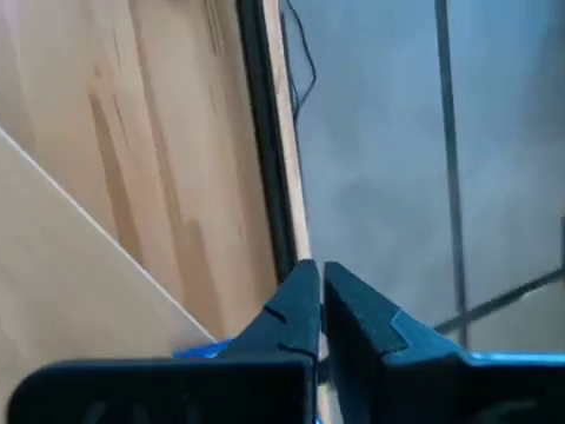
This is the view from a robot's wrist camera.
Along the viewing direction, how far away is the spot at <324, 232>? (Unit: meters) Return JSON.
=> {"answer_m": 1.409}
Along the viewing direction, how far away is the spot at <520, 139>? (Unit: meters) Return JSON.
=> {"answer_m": 1.885}
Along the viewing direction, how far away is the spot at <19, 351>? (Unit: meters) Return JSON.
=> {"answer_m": 0.178}
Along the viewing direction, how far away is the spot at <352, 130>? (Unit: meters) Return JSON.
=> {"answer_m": 1.424}
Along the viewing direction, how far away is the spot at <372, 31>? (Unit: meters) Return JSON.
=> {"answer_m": 1.426}
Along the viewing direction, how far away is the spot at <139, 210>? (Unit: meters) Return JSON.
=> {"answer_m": 0.336}
